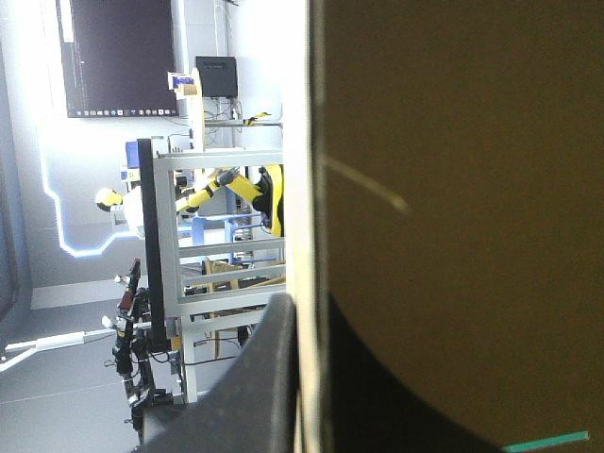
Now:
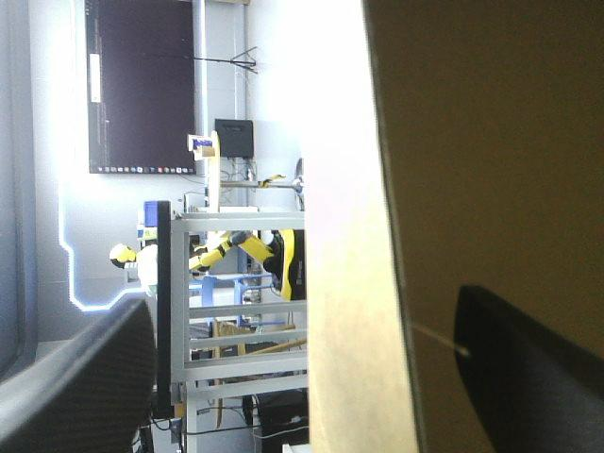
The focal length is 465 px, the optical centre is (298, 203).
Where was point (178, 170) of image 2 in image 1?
[160, 112]
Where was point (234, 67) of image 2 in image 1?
[213, 0]
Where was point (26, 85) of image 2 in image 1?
out of view
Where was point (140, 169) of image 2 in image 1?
[120, 112]
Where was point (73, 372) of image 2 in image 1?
on the gripper
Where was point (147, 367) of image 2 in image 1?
on the gripper
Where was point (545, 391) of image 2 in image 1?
on the gripper
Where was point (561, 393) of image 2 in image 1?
on the gripper
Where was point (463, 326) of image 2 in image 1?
on the gripper
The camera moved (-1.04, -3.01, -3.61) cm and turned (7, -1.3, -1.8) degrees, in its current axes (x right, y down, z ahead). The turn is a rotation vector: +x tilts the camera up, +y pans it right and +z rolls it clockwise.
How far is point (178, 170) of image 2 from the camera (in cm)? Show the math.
Match in image 1: (160, 112)
Lens distortion: small
Corrected for the turn = (160, 112) rotated by (-7, 1.3, 1.8) degrees = (176, 166)
Disparity in y = 166 - 170 = -4 px, too small to triangulate
Depth by eye ≈ 459.2 cm
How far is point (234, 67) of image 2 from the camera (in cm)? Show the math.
Match in image 1: (213, 0)
Lens distortion: small
Corrected for the turn = (213, 0) rotated by (-7, 1.3, 1.8) degrees = (233, 63)
Disparity in y = 63 - 67 = -4 px, too small to triangulate
Depth by eye ≈ 478.7 cm
